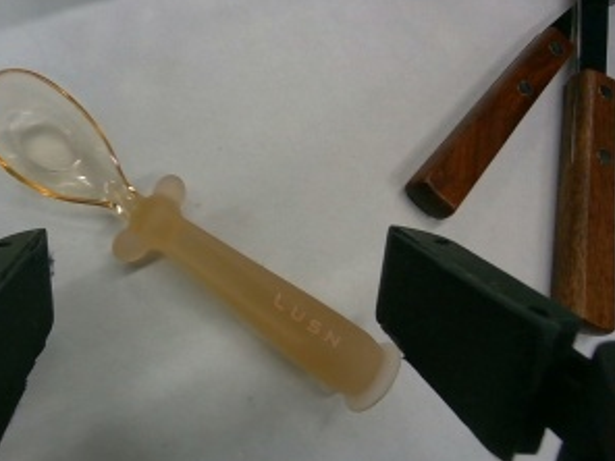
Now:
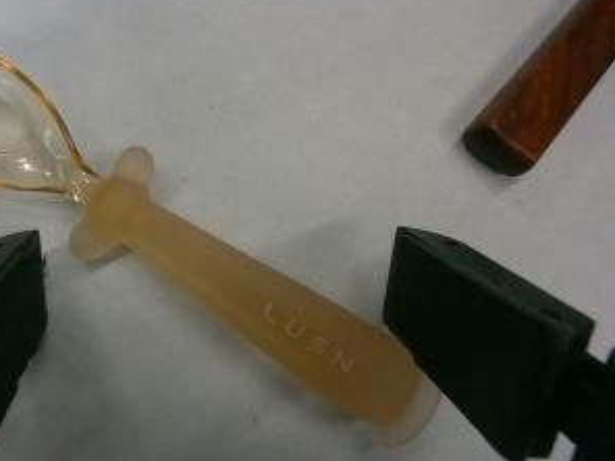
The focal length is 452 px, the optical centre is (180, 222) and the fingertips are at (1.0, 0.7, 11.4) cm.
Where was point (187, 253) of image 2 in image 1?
[210, 259]
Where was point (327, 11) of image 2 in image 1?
[308, 82]
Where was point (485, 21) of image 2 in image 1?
[421, 101]
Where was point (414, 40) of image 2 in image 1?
[371, 110]
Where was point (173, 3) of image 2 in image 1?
[192, 63]
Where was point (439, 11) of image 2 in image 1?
[389, 90]
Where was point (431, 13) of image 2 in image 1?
[384, 91]
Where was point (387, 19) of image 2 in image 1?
[352, 93]
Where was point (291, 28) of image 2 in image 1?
[282, 92]
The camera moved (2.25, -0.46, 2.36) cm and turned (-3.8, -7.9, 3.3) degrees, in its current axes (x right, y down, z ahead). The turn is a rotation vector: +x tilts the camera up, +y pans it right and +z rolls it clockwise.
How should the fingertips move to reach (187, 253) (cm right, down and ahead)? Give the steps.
Match in image 1: (210, 259)
Lens distortion: small
Without the rotation = (210, 259) rotated by (3.8, 7.9, -3.3) degrees = (275, 226)
Disparity in x = 275 - 187 = 88 px
Pixels from centre = 275 - 180 = 95 px
Depth = (focal length * move right - pixels from centre * move ahead) / disparity = (452 * 2.25 - 95 * 2.36) / 88 = (1017 - 224.2) / 88 = 792.8 / 88 = 9.0 cm
Right of the camera = (x - centre x) * depth / focal length = (187 - 180) * 9.0 / 452 = 0.1 cm
Down from the camera = (y - centre y) * depth / focal length = (253 - 222) * 9.0 / 452 = 0.6 cm
Offset = (right, down, depth) - fingertips = (0.1, 0.6, 9.0) - (1.0, 0.7, 11.4) = (-0.9, -0.1, -2.4) cm
Between the fingers? yes
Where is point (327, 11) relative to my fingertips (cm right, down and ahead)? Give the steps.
Match in image 1: (308, 82)
Lens distortion: small
Without the rotation = (308, 82) rotated by (3.8, 7.9, -3.3) degrees = (373, 31)
Disparity in x = 373 - 327 = 46 px
Pixels from centre = 373 - 180 = 193 px
Depth = (focal length * move right - pixels from centre * move ahead) / disparity = (452 * 2.25 - 193 * 2.36) / 46 = (1017 - 455.48) / 46 = 561.52 / 46 = 12.2 cm
Right of the camera = (x - centre x) * depth / focal length = (327 - 180) * 12.2 / 452 = 4.0 cm
Down from the camera = (y - centre y) * depth / focal length = (11 - 222) * 12.2 / 452 = -5.7 cm
Offset = (right, down, depth) - fingertips = (4.0, -5.7, 12.2) - (1.0, 0.7, 11.4) = (3.0, -6.4, 0.8) cm
Between the fingers? no
